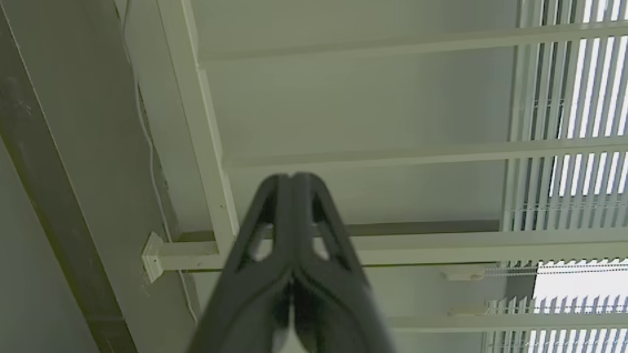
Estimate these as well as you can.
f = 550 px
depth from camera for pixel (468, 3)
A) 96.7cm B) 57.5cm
A) 96.7cm

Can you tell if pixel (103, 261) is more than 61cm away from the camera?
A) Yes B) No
A) Yes

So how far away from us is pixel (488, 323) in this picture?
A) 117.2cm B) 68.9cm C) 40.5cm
A) 117.2cm

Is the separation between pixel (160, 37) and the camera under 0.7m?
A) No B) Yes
A) No

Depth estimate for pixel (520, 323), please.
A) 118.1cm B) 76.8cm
A) 118.1cm

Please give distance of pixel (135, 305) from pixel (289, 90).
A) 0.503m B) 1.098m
A) 0.503m

